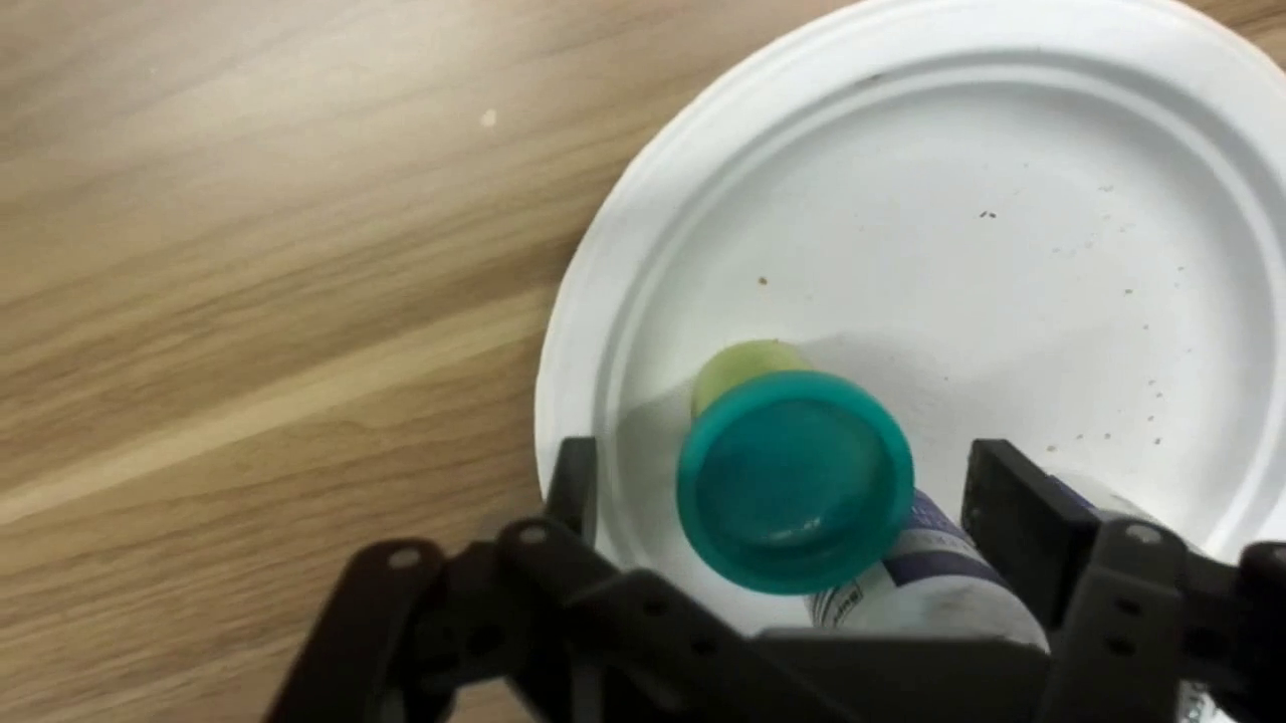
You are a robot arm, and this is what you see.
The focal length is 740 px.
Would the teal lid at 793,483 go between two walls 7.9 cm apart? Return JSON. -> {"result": true}
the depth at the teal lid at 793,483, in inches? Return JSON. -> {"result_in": 6.3}
